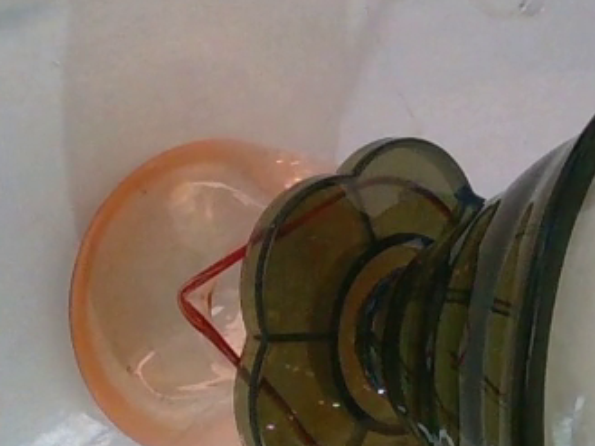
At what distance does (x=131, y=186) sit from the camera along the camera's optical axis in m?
0.226

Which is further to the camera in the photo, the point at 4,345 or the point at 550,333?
the point at 4,345

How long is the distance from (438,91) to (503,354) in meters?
0.241

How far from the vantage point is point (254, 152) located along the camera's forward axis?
258 mm

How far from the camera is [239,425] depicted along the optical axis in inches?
6.09

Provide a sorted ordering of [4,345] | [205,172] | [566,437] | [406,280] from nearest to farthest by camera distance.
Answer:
[566,437], [406,280], [4,345], [205,172]

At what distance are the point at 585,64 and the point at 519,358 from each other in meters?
0.352

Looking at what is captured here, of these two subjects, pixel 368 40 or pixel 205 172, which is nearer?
pixel 205 172

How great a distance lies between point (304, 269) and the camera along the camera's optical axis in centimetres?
16.0

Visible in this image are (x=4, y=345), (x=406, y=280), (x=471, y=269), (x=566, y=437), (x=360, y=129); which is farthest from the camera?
(x=360, y=129)

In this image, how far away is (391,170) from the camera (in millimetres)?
176

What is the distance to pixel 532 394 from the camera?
0.295 feet

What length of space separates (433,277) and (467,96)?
0.217 m

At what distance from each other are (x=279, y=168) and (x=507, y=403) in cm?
18.2

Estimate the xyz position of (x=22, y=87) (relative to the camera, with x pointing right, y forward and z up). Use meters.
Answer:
(-0.078, 0.211, 0.039)

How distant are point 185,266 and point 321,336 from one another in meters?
0.090

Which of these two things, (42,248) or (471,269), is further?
(42,248)

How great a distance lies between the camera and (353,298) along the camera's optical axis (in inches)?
6.59

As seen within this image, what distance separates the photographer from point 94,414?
0.225 metres

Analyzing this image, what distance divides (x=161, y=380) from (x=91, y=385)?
0.024 m

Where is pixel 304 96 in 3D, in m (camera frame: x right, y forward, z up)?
(0.003, 0.274, 0.048)

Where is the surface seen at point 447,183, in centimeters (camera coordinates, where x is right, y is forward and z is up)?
(4.0, 18.8, 1.1)

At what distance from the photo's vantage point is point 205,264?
0.245 metres
